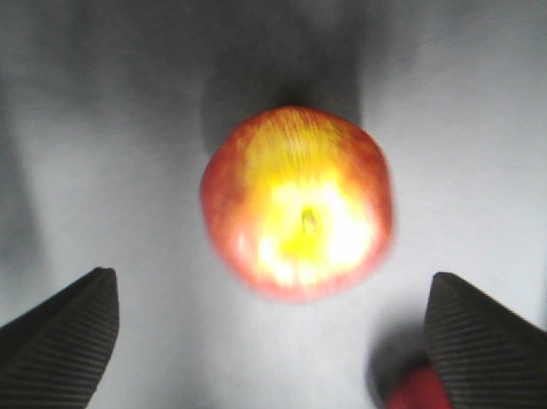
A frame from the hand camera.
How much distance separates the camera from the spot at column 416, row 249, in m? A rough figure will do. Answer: 0.24 meters.
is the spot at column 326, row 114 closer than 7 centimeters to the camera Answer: No.
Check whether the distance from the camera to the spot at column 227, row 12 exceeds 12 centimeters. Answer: Yes.
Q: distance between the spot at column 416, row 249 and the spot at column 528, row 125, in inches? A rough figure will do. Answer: 3 inches.
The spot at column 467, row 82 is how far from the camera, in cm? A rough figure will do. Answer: 21 centimeters.
